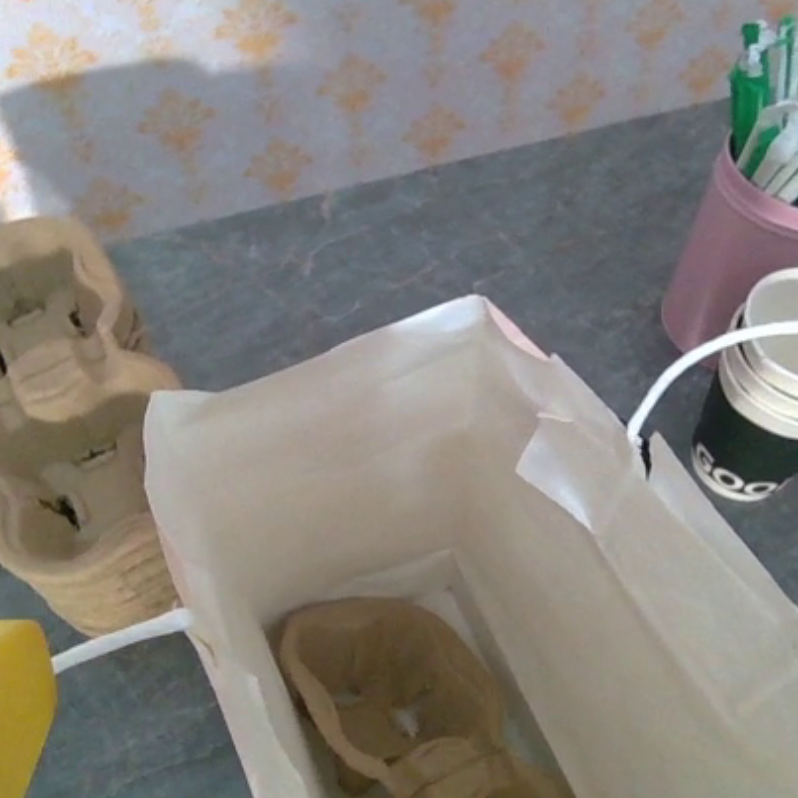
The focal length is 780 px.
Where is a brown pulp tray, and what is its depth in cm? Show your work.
Location: (387, 715)
Opposite edges: (345, 787), (500, 688)
Apparent span = √((500 − 345)² + (787 − 688)²) = 184 px
Real span ≈ 9.2 cm
Distance = focal length × real span / apparent span = 780 × 9.2 / 184 = 39.0 cm
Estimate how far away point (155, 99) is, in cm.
57.7
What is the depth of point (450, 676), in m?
0.41
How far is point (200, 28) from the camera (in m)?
0.55
